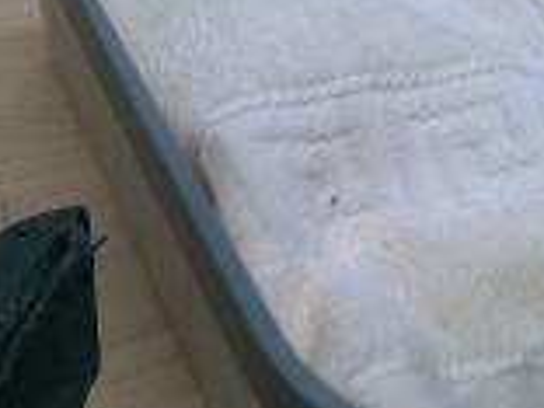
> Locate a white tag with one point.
This image doesn't seem to have a white tag in it.
